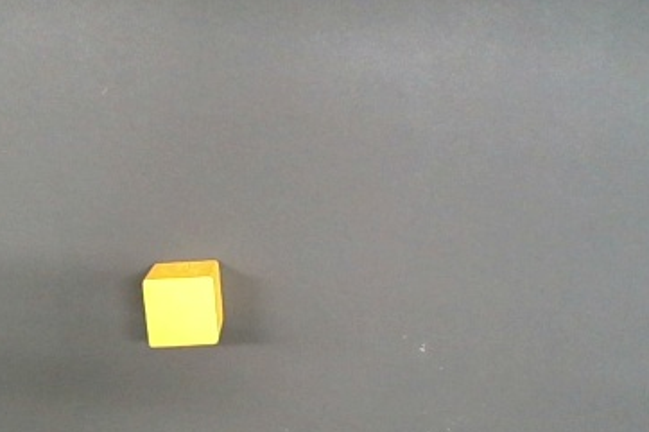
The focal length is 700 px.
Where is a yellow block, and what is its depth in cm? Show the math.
Location: (180, 305)
Endpoints: (180, 262), (186, 346)
Apparent span = sqrt((186 - 180)^2 + (346 - 262)^2) = 84 px
Physical span ≈ 6.2 cm
Depth = focal length * physical span / apparent span = 700 * 6.2 / 84 = 51.7 cm
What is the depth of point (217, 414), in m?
0.56
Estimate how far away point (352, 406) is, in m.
0.55
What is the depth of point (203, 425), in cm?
56.1
